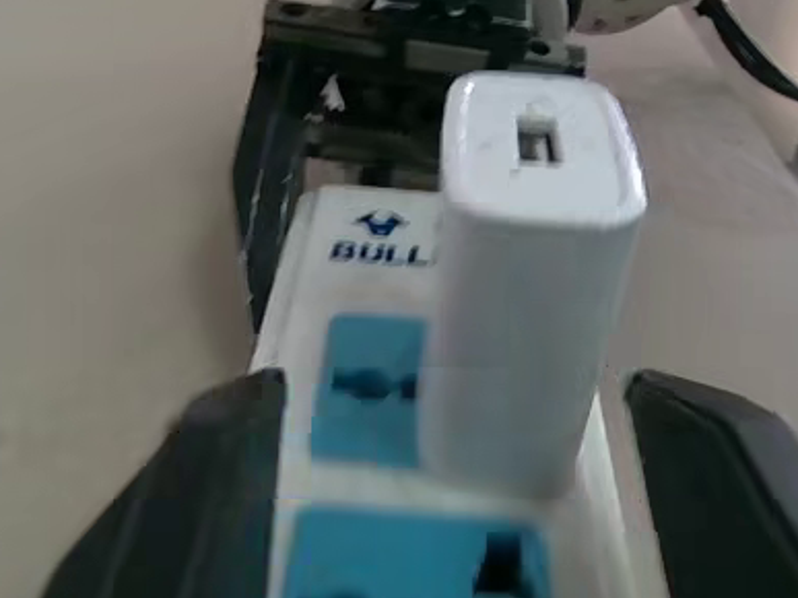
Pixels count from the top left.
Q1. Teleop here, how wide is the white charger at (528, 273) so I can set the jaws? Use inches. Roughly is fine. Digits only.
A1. 1

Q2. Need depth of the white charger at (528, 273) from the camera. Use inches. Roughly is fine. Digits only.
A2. 4

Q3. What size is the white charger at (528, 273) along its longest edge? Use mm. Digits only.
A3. 59

